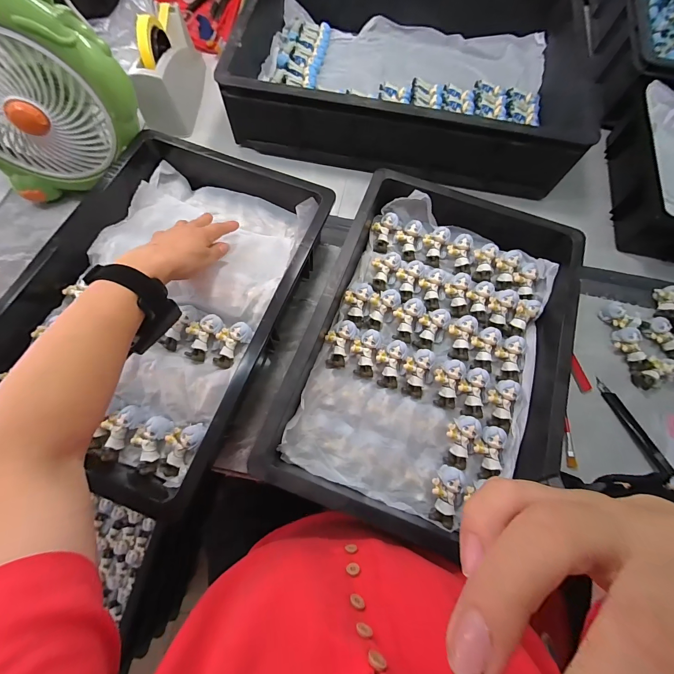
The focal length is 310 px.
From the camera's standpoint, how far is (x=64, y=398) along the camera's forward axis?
236mm

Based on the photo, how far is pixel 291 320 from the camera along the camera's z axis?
1.569 feet

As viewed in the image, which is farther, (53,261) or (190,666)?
(53,261)

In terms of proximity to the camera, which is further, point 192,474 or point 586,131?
point 586,131

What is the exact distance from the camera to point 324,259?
51.2 centimetres

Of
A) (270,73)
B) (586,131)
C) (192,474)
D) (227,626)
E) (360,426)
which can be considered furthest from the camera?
(270,73)

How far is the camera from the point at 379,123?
504 millimetres

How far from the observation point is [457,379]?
1.325 feet

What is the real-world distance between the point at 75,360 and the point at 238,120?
48.2 cm

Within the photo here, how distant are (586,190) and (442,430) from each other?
0.520m

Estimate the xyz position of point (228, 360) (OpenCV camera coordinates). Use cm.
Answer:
(-14.0, 3.0, 40.4)

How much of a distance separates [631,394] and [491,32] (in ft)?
2.404

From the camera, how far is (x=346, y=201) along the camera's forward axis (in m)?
0.556

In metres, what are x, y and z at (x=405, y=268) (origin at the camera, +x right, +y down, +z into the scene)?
(0.102, -0.103, 0.467)

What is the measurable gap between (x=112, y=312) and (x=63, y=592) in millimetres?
194

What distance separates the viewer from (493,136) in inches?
19.01

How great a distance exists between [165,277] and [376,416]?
29.0cm

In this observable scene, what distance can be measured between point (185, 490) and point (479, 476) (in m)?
0.331

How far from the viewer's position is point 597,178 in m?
0.567

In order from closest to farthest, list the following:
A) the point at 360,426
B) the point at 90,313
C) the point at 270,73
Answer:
the point at 90,313
the point at 360,426
the point at 270,73

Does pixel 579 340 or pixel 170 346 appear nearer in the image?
pixel 170 346

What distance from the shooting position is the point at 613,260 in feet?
1.666

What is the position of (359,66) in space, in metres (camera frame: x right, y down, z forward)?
(0.045, -0.551, 0.637)
